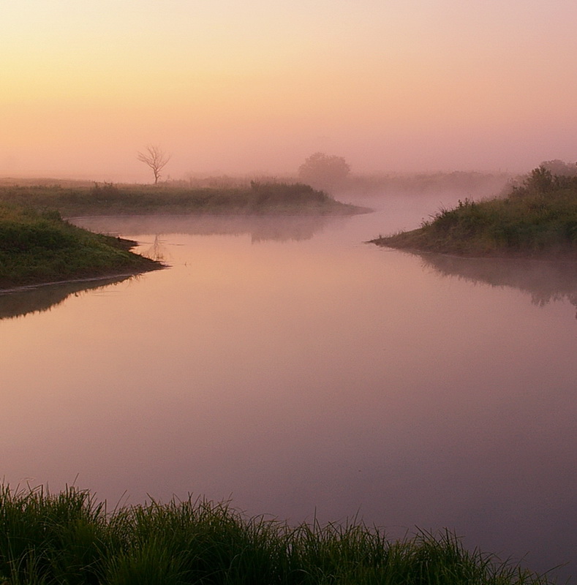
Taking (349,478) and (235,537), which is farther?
(349,478)

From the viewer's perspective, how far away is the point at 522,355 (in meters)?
8.62

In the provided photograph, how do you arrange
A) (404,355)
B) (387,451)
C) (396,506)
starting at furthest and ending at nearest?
(404,355) → (387,451) → (396,506)

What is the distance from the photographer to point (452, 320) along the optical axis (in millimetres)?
10820

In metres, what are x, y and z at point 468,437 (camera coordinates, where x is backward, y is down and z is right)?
(-5.75, 1.20, 1.48)

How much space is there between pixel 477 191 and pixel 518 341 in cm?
6473

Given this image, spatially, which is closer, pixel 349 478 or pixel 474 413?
pixel 349 478

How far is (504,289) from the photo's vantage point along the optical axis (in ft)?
45.8

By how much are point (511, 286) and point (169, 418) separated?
32.9 feet

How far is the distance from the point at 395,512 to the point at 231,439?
1710mm

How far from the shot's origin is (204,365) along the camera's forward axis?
8.03m

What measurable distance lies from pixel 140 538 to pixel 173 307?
8558 millimetres

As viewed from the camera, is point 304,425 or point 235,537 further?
point 304,425

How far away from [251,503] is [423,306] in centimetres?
790

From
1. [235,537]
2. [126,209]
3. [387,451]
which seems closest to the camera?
[235,537]

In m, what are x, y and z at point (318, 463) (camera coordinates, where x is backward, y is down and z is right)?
(-5.23, 1.28, 0.22)

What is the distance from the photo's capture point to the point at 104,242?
63.0ft

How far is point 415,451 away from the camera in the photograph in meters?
5.45

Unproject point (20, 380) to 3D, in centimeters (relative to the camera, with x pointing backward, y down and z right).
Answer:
(-750, 95, -288)

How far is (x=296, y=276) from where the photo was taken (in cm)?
1594

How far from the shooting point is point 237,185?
67.1 m

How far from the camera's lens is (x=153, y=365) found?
8.04m

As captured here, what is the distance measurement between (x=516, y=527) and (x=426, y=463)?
3.31 feet
